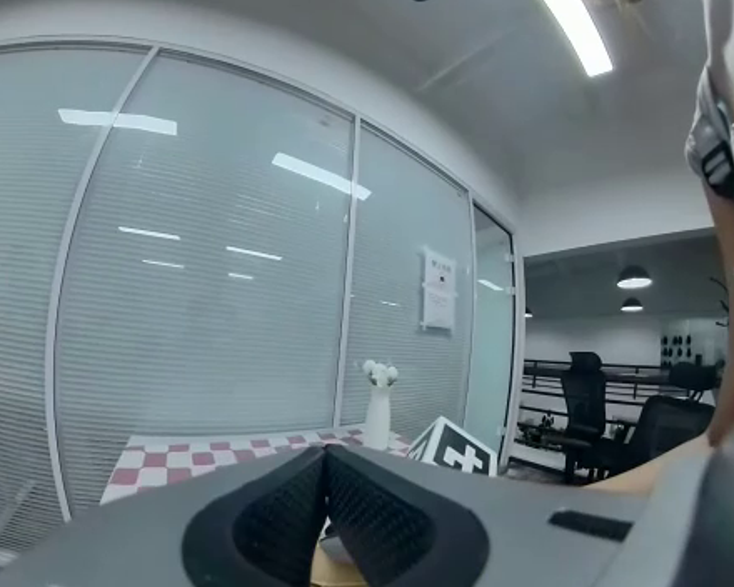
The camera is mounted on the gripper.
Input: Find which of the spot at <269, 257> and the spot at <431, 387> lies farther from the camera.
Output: spot at <431, 387>
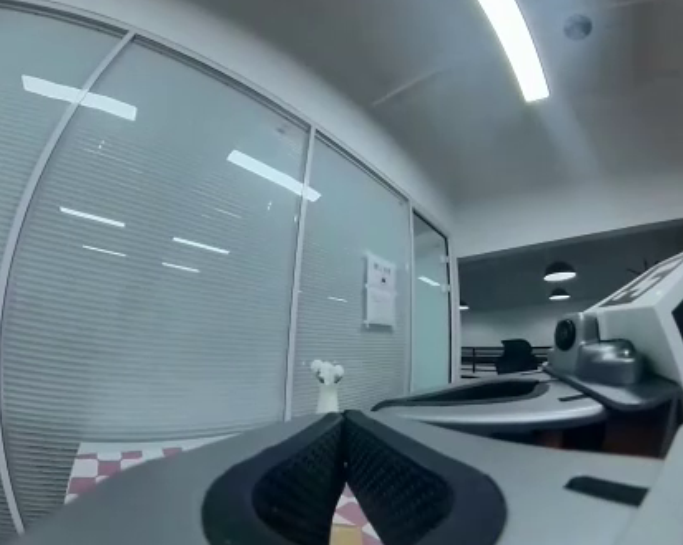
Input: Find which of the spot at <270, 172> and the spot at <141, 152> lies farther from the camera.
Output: spot at <270, 172>
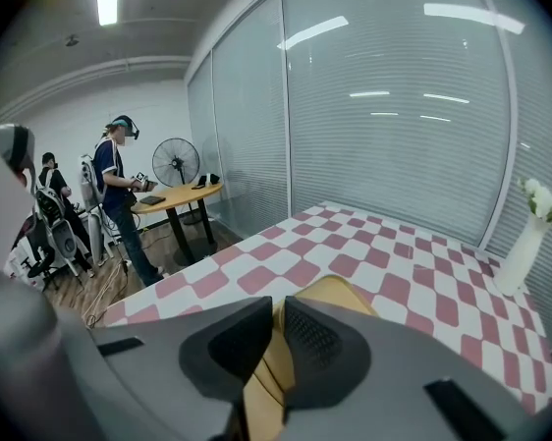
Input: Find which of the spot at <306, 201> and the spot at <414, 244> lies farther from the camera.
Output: spot at <306, 201>
